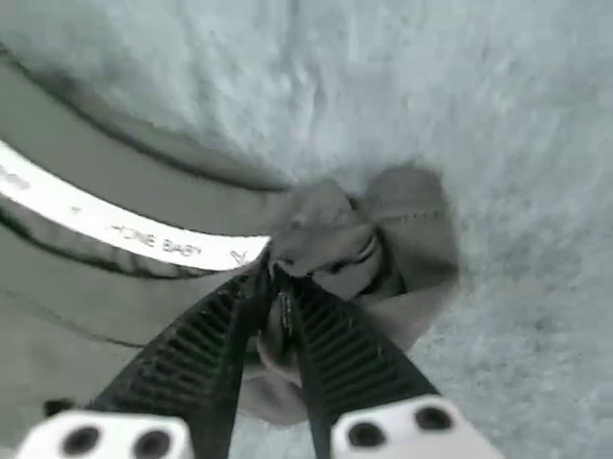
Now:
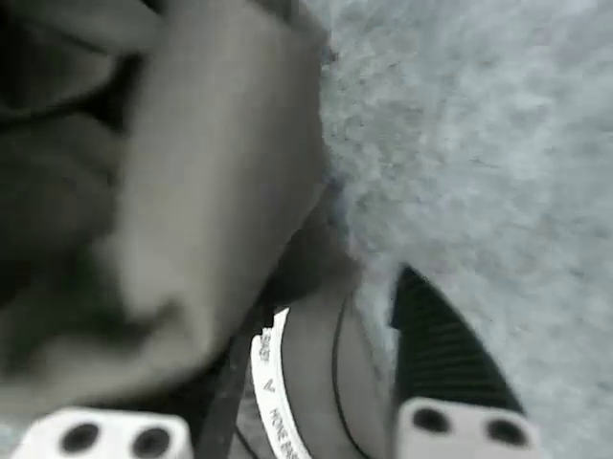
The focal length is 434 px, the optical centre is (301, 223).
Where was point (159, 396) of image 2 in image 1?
on the gripper
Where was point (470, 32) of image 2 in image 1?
[199, 43]
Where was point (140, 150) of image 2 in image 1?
out of view
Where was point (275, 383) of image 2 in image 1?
hidden
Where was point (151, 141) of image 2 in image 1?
out of view
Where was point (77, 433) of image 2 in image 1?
on the gripper
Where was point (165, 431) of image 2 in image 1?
on the gripper
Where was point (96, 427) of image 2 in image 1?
on the gripper
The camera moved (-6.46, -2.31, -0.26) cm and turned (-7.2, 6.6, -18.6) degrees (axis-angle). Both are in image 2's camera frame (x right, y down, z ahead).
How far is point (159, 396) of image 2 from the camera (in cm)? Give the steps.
Same point in image 1: it moves with the camera, so can't triangulate
Depth by eye ≈ 8.5 cm
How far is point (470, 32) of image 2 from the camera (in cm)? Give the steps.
Same point in image 1: (199, 43)
Lens distortion: small
Without the rotation = (199, 43) rotated by (7.2, -6.6, 18.6) degrees = (216, -65)
Disparity in x = 216 − 470 = -254 px
Pixels from centre = 216 − 301 = -85 px
Depth = (focal length × move right − pixels from centre × move ahead) ÷ disparity = (434 × (-6.46) − (-85) × (-0.26)) ÷ (-254) = (-2803.64 − 22.1) ÷ (-254) = -2825.74 ÷ (-254) = 11.1 cm
